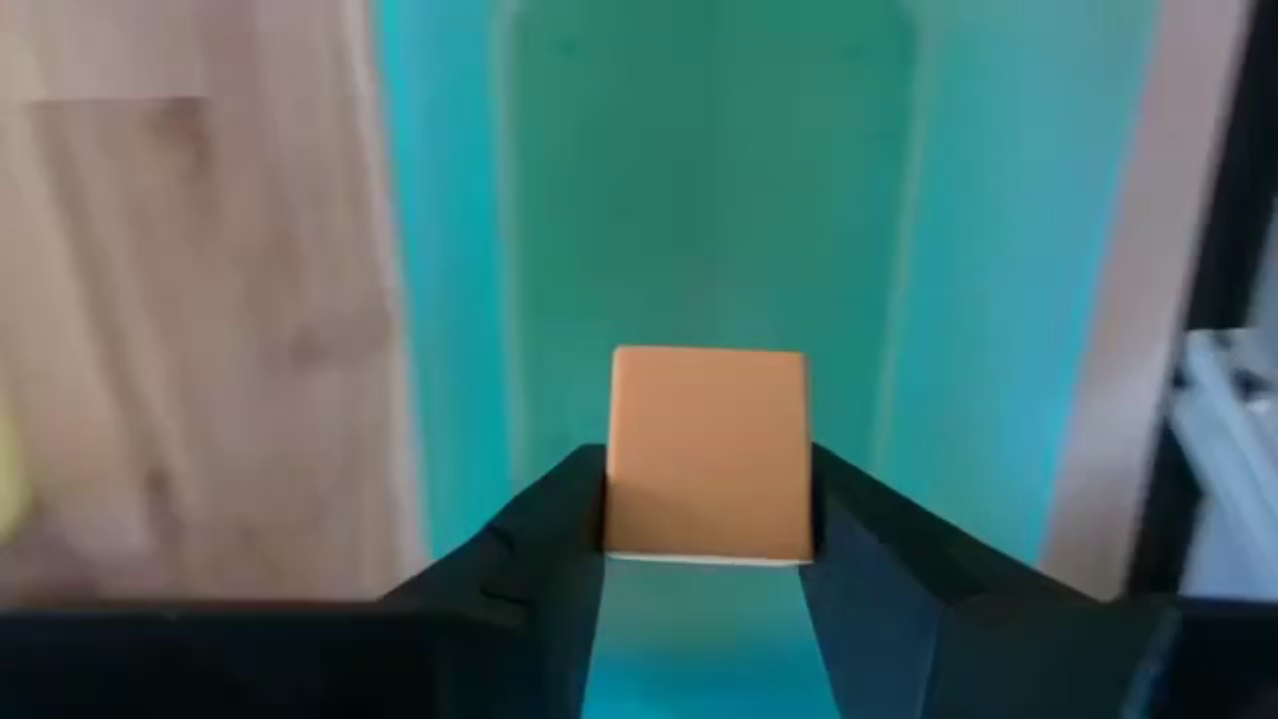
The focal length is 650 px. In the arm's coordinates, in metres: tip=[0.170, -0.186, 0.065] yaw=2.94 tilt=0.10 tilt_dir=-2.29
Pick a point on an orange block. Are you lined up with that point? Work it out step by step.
Orange block: pixel (711, 450)
Where the gripper would land: (703, 478)
Offset right in the image ≈ 0.000 m
Offset up in the image ≈ 0.010 m
Image right, in the arm's axes = (cos(yaw), sin(yaw)) = (cos(2.94), sin(2.94)) = (-0.980, 0.200)
Image up, in the arm's axes = (-sin(yaw), cos(yaw)) = (-0.200, -0.980)
Move = offset right × image right + offset up × image up = 0.000 × (-0.980, 0.200) + 0.010 × (-0.200, -0.980) = (-0.002, -0.010) m
Goal = tip + move = (0.170, -0.186) + (-0.002, -0.010) = (0.168, -0.196) m
Length of the move = √((-0.002)² + (-0.010)²) = 0.010 m
Lined up (within 0.02 m)? 0.010 < 0.02, so yes
